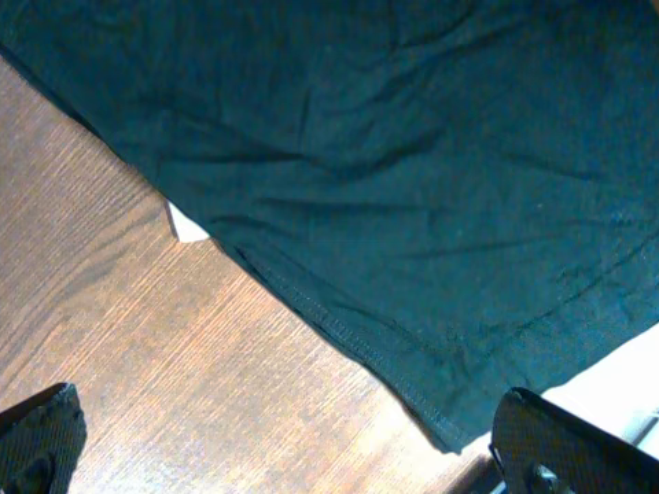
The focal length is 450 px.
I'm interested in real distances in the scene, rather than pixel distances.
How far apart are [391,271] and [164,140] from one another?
177mm

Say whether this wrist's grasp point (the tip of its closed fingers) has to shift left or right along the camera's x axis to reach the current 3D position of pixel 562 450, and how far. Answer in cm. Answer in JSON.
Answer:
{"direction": "right", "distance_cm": 4.7}

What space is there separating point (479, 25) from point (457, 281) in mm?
175

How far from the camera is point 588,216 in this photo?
0.338 m

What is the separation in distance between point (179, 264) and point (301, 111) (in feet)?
0.433

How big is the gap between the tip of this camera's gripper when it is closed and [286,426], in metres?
0.259

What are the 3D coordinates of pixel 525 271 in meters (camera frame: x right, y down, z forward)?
(0.141, 0.017, 0.337)

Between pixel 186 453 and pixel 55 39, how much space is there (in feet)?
0.969

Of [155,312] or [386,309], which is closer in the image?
[155,312]

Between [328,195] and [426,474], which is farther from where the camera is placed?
[426,474]

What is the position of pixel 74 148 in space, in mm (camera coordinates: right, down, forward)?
(-166, -64, 275)

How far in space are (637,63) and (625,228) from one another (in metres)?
0.115

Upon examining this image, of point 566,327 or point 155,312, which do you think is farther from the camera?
point 566,327

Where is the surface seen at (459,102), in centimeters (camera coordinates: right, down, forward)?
(8.7, -9.8, 31.0)

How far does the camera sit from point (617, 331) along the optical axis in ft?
1.173

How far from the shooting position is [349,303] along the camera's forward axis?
318 millimetres

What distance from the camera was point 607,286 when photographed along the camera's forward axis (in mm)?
349

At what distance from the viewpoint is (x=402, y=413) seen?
348mm

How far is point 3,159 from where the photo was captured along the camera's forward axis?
0.268m

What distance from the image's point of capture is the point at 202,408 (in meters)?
0.318

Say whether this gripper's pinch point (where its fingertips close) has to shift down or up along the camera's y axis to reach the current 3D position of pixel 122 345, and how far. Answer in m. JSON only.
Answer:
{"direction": "down", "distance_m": 0.035}

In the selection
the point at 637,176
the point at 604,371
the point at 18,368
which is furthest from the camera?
the point at 604,371

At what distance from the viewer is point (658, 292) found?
0.357 metres

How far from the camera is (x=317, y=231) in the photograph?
305 millimetres

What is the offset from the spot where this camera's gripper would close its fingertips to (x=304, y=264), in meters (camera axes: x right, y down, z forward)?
(-0.009, -0.023, 0.211)

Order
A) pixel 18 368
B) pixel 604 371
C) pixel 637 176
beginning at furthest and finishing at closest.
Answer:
pixel 604 371 → pixel 637 176 → pixel 18 368

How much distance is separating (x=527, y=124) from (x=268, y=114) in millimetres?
180
